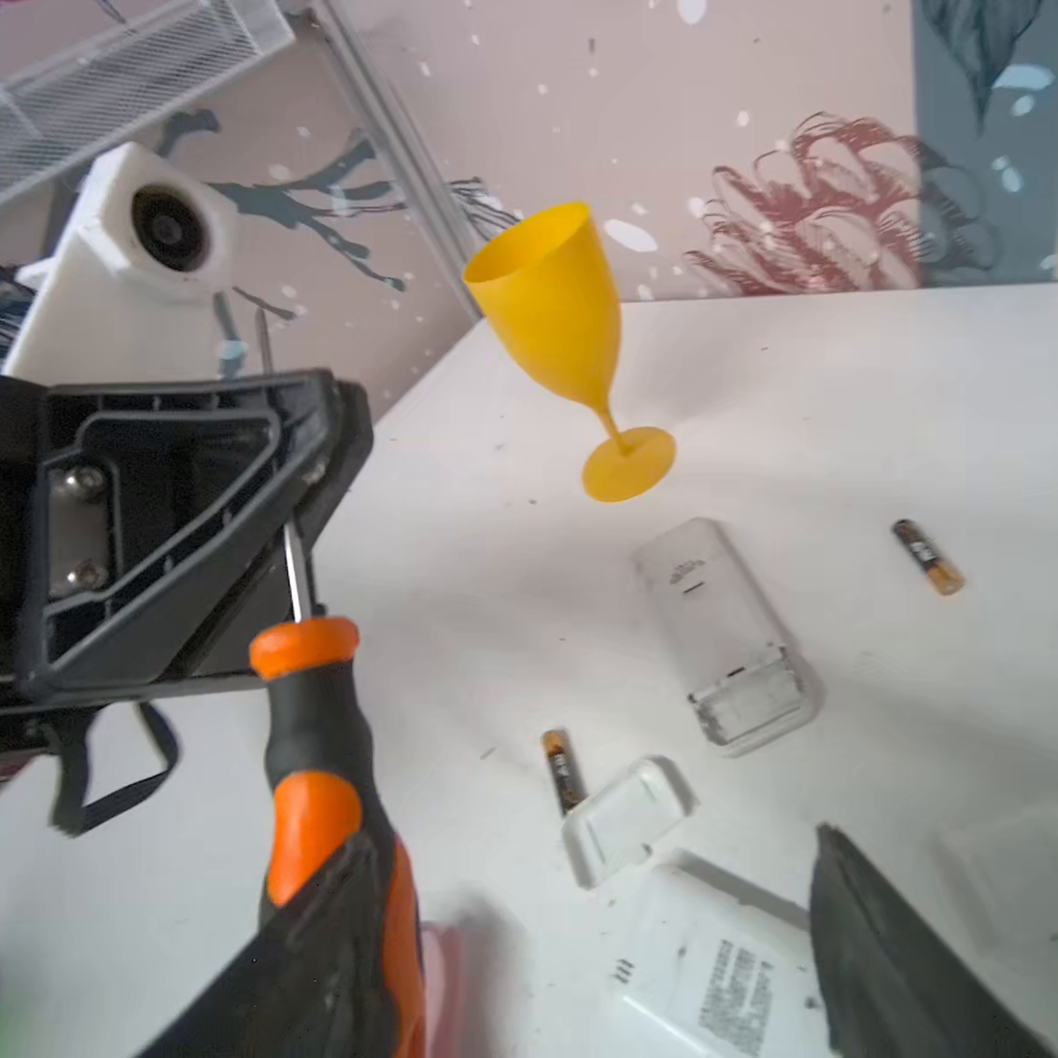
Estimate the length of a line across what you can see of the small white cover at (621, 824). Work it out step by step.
Physical size ≈ 6.1 cm
Edges: (572, 863), (681, 779)
Size in the image = √((681 - 572)² + (863 - 779)²) = 138 px
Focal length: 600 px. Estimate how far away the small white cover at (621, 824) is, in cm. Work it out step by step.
Distance = focal length · physical size / size in the image = 600 · 6.1 / 138 = 26.5 cm
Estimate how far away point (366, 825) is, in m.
0.106
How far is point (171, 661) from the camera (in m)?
0.140
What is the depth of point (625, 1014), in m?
0.227
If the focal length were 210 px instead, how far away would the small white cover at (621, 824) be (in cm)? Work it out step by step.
Distance = focal length · physical size / size in the image = 210 · 6.1 / 138 = 9.3 cm
